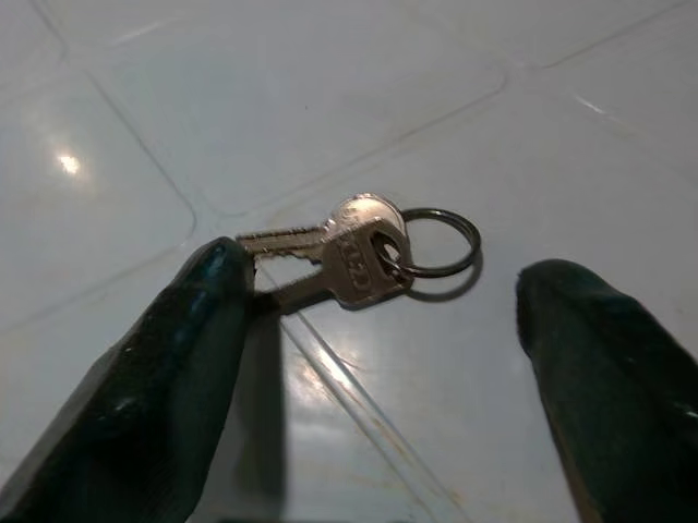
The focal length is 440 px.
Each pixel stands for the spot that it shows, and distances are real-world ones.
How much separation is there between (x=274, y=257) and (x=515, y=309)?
0.205 ft

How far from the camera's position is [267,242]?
0.12 m

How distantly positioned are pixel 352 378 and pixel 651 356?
0.06 metres

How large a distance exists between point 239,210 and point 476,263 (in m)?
0.07

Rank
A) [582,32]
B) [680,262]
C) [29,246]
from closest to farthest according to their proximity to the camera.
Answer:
[680,262] → [29,246] → [582,32]

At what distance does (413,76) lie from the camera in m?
0.16

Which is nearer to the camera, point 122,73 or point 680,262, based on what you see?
point 680,262

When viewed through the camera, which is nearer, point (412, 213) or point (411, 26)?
point (412, 213)

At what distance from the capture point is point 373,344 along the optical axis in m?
0.11

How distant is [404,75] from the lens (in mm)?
156

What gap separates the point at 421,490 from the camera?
8.9 centimetres

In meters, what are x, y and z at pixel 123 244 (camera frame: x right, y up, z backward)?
(-0.063, 0.003, -0.127)

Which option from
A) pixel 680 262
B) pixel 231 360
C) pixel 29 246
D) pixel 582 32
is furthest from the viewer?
pixel 582 32

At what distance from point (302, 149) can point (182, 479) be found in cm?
10.1

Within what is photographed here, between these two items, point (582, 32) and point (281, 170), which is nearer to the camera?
point (281, 170)

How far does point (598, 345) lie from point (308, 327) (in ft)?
0.21

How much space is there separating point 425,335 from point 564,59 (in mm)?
116

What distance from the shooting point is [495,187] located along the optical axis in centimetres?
12.5

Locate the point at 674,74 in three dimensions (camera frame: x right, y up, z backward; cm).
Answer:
(10.8, 5.9, -14.6)

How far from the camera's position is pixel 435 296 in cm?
11.0

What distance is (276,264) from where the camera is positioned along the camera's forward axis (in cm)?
11.9

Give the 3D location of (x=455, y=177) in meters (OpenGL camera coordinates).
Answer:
(0.032, 0.023, -0.129)

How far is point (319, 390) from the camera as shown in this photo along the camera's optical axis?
0.10 m
